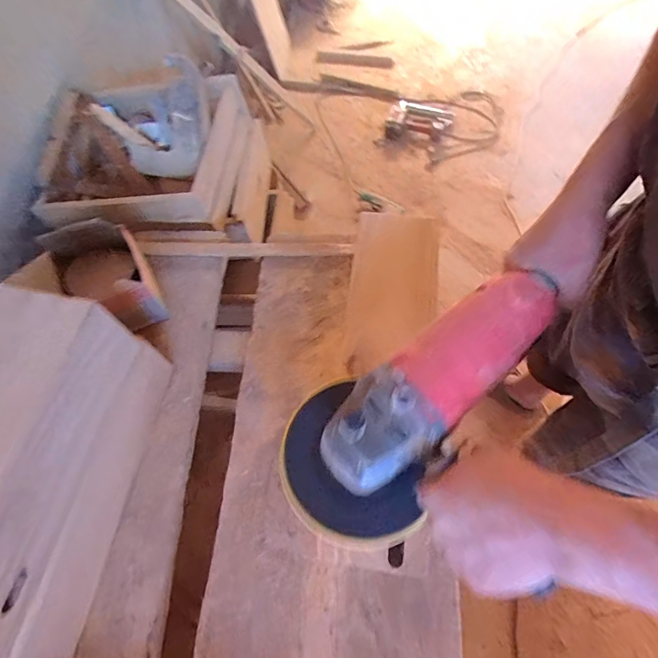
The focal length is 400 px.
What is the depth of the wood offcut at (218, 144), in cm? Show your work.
Edge pixels: (236, 83), (204, 228)
Physical size ≈ 31.1 cm
Apparent size = √((236 − 204)² + (228 − 83)²) = 148 px
Distance from the camera = focal length × physical size ÷ apparent size = 400 × 31.1 ÷ 148 = 84.1 cm
